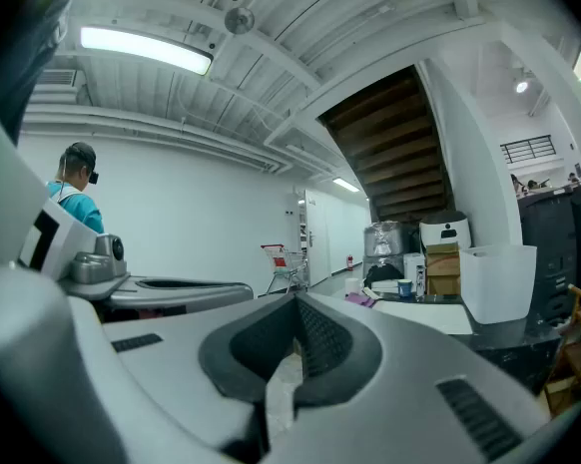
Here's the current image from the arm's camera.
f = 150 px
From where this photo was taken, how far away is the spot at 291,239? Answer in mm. Close to 2884 mm.
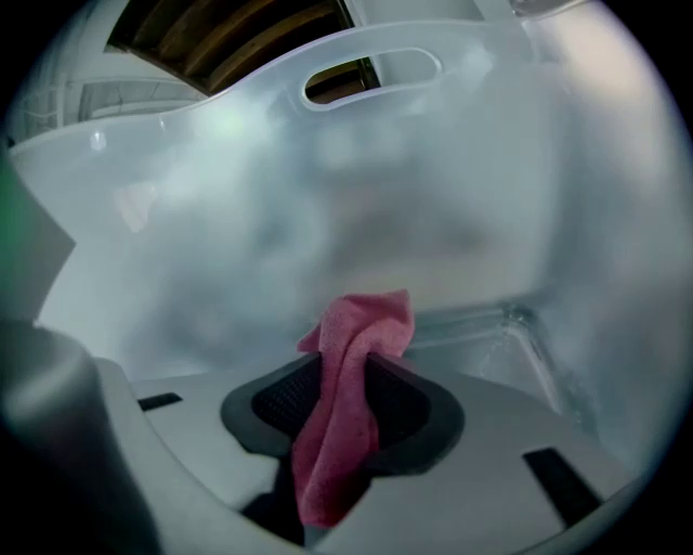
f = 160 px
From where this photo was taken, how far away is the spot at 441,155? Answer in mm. Close to 262 mm.
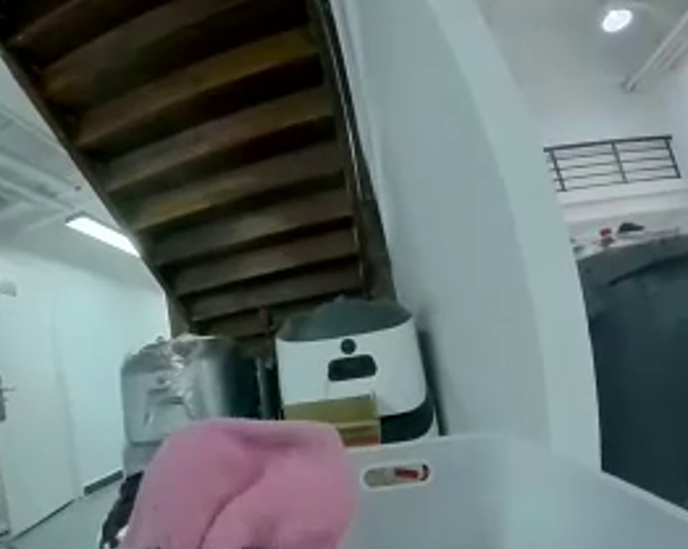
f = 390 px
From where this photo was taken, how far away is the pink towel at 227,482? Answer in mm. Close to 101 mm.
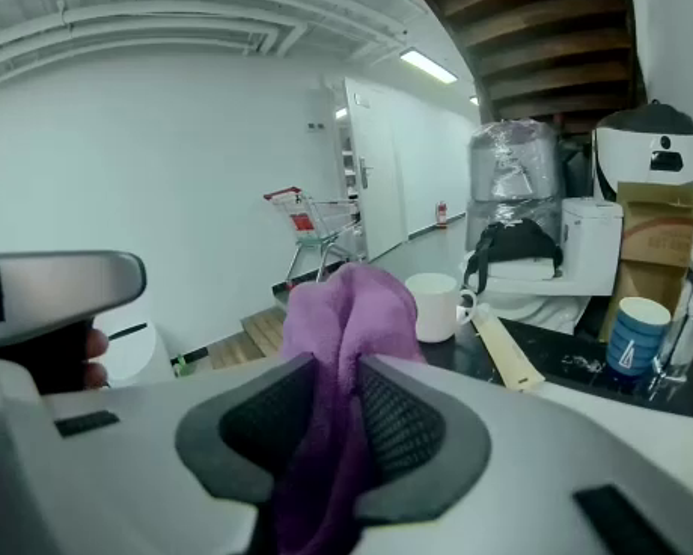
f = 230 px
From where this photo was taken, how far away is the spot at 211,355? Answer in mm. Close to 1635 mm.
